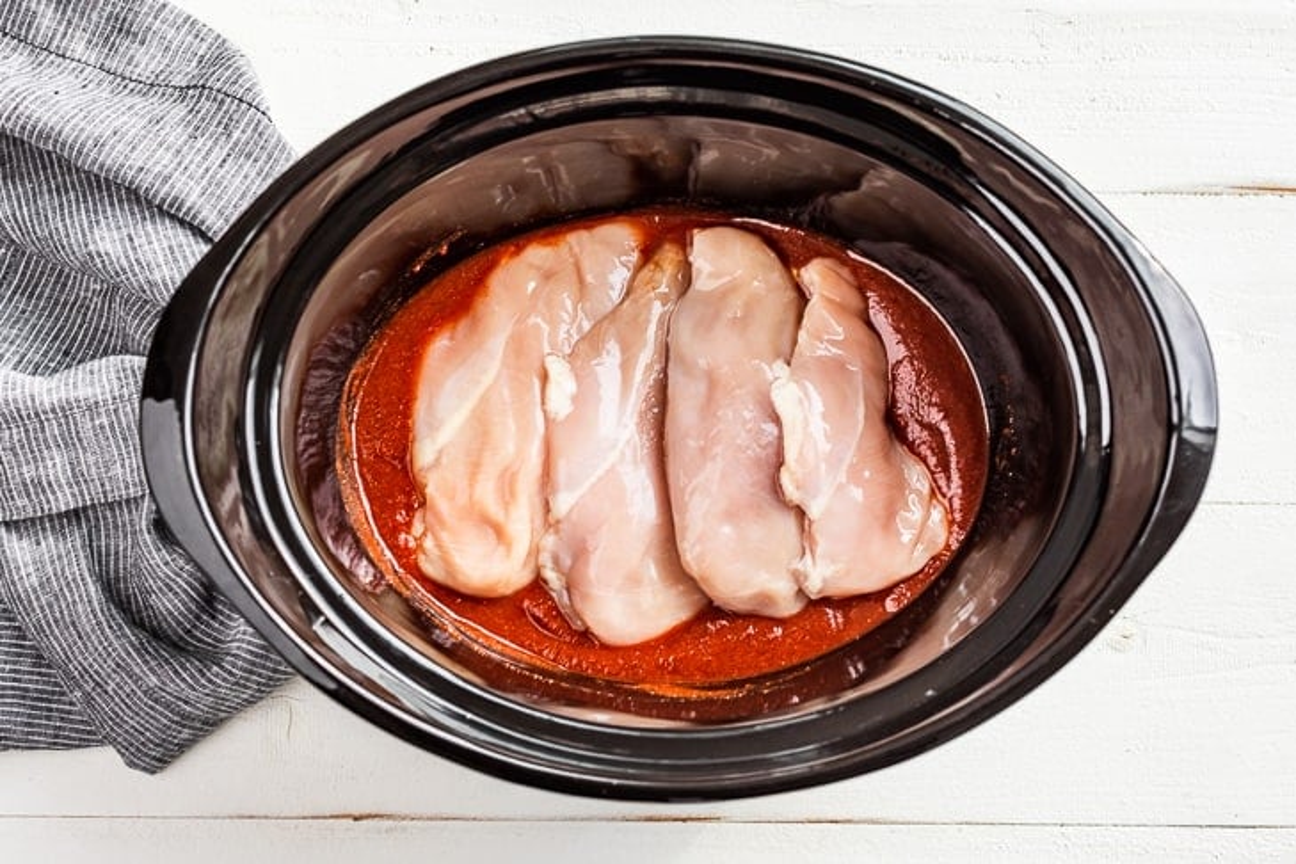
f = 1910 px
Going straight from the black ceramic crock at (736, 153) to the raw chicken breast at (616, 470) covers 12.3 cm.
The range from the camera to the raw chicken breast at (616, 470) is 70.2 cm.
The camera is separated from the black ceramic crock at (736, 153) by 68.4 cm.
